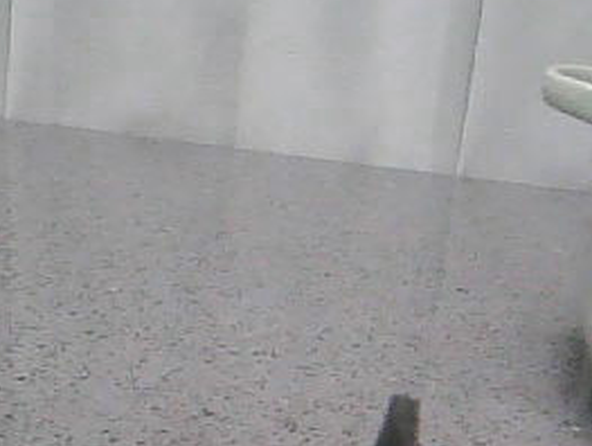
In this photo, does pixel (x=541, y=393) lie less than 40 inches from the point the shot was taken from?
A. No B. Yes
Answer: B
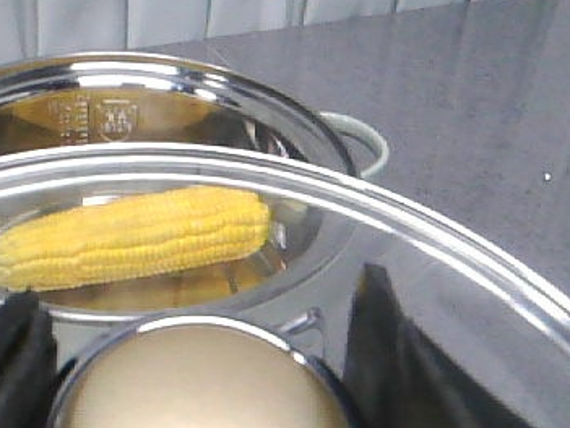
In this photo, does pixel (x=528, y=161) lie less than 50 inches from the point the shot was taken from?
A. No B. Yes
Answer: B
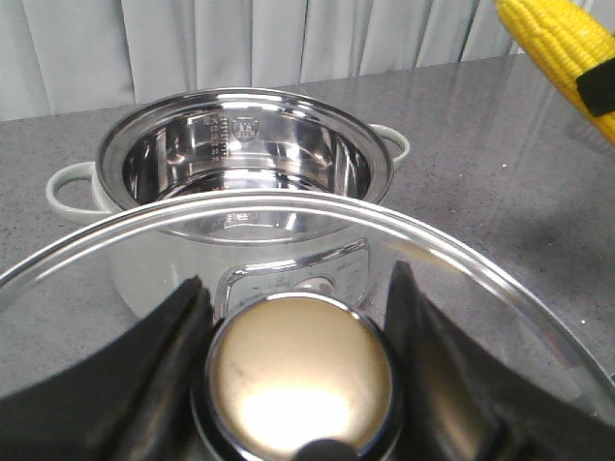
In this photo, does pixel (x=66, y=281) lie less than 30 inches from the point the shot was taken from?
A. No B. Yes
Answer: B
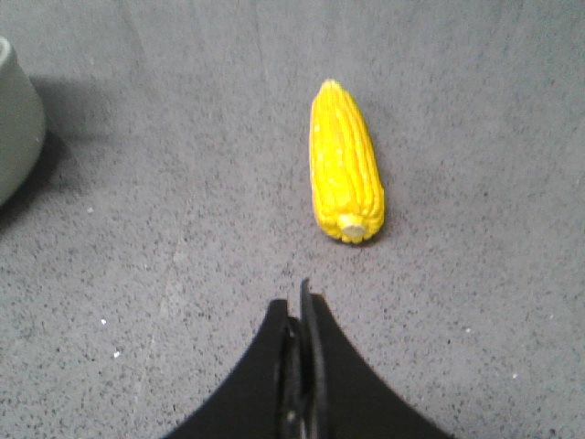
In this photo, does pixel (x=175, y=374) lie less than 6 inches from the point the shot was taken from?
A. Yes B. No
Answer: B
